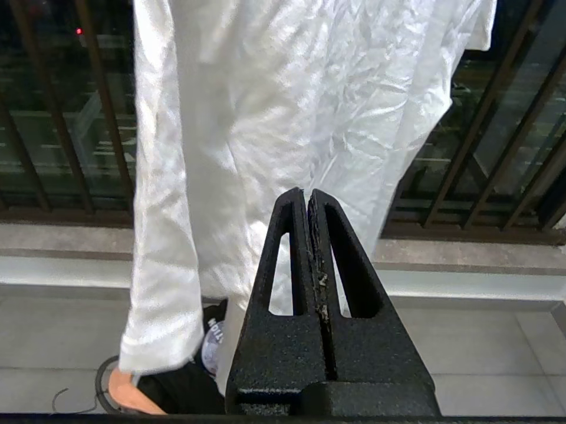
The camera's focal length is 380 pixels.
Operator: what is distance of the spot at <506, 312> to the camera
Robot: 52.7 in
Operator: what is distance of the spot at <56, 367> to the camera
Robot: 43.1 in
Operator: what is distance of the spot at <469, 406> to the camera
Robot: 43.9 in
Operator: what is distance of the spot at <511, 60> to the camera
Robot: 32.4 in
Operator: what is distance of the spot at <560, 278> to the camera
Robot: 49.2 in
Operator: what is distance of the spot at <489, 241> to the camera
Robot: 46.9 in
